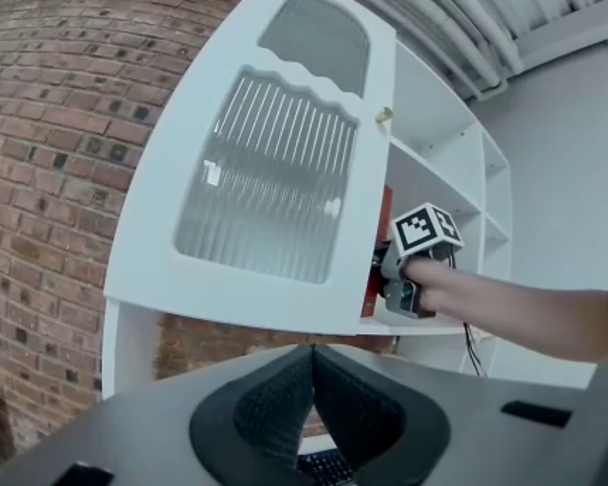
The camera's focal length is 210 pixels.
Is the book near (x=384, y=221) more in the foreground than point (x=190, y=196)? (Y/N)
=> N
300 mm — is point (x=213, y=135) closer than that to the camera? (Y/N)
=> Y
How do point (x=125, y=255) and point (x=372, y=74) compare, which is closer to the camera?
=> point (x=125, y=255)
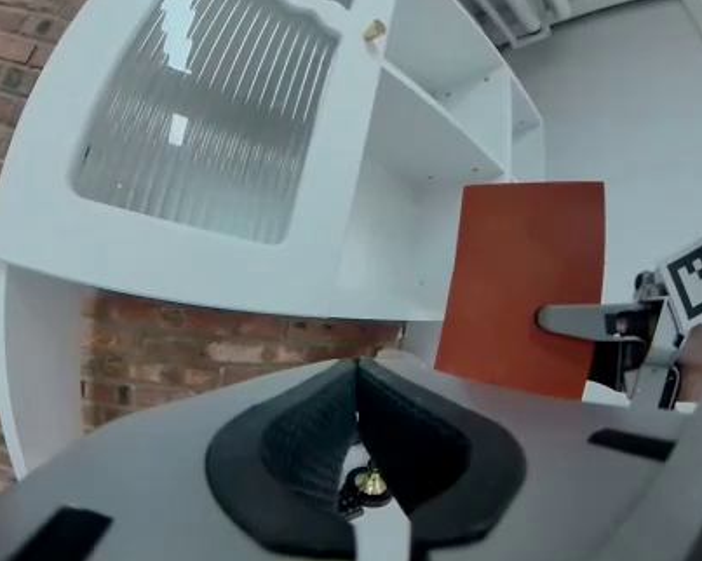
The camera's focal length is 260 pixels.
Is point (x=432, y=9) more in the foreground than point (x=323, y=91)? (Y/N)
=> N
500 mm — is the red book near (x=525, y=286) closer than that to the camera? (Y/N)
=> Y
How do point (x=150, y=399) and point (x=159, y=81) compare, which is closer to the camera?
=> point (x=159, y=81)
